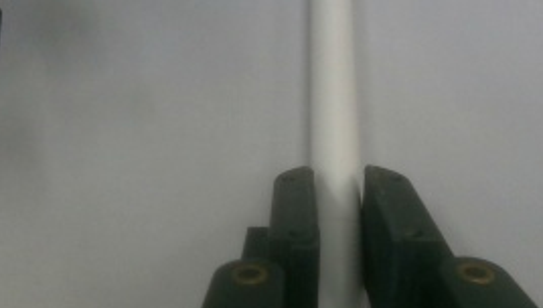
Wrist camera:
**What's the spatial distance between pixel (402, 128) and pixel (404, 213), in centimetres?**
About 5.1 cm

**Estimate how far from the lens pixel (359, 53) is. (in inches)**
About 5.4 in

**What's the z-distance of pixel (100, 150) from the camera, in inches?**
About 5.0 in

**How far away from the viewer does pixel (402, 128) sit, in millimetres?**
About 124 mm

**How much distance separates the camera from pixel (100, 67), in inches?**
About 5.5 in

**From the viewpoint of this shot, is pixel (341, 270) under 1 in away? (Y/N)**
N

